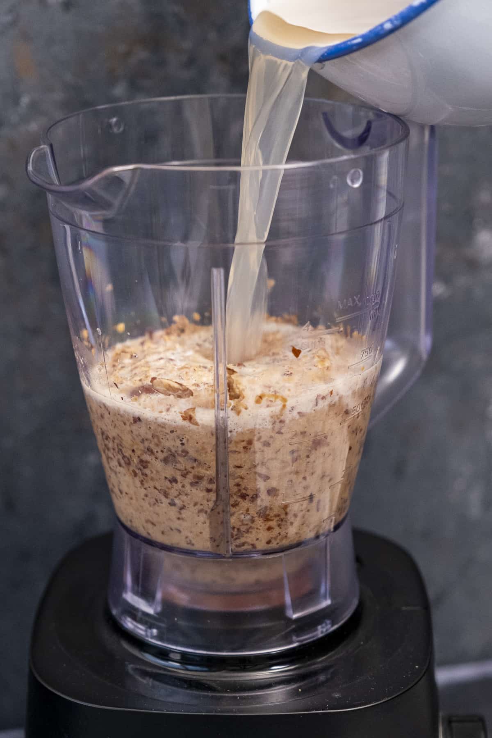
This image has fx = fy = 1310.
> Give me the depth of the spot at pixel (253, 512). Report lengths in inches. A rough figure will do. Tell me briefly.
19 in.
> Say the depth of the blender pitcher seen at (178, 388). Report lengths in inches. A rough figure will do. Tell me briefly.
Close to 18 in.
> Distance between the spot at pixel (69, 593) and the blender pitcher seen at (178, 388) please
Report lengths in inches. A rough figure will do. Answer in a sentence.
I get 5 in.
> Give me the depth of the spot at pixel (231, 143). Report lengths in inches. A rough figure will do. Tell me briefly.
About 21 in from the camera.
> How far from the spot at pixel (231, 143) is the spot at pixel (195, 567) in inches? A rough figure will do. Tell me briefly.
Roughly 7 in.
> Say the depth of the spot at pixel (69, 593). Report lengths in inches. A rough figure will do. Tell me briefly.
Around 21 in.
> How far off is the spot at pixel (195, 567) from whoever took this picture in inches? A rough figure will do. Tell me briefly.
Somewhere near 19 in.
